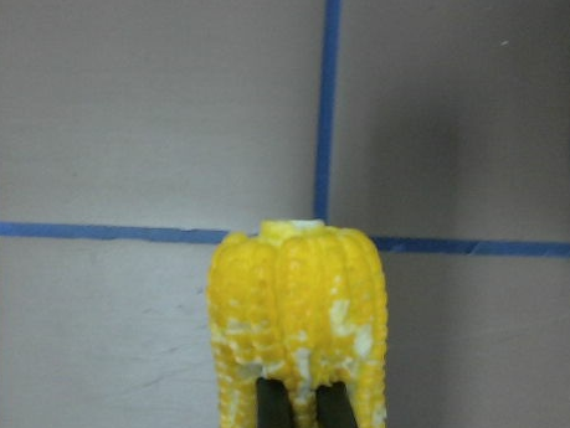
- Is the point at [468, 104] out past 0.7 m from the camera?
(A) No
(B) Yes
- (A) No
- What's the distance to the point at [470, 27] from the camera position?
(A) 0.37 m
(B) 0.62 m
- (A) 0.37 m
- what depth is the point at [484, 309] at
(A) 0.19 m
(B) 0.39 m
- (B) 0.39 m
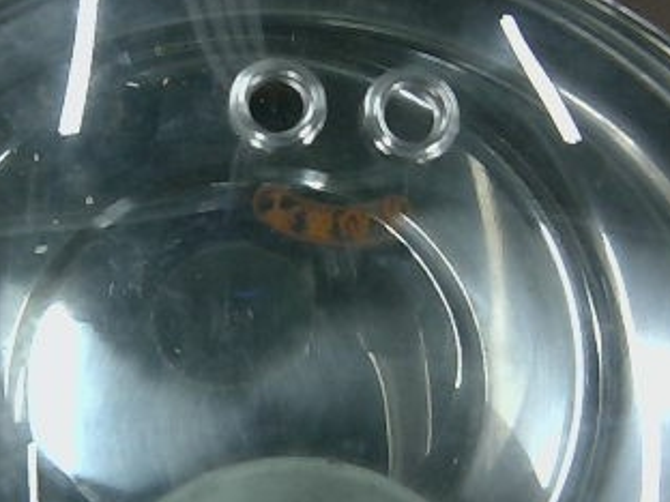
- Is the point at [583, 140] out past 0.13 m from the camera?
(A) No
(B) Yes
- (B) Yes
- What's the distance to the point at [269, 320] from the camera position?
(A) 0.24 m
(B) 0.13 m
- (A) 0.24 m
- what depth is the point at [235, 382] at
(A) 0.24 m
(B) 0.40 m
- (A) 0.24 m
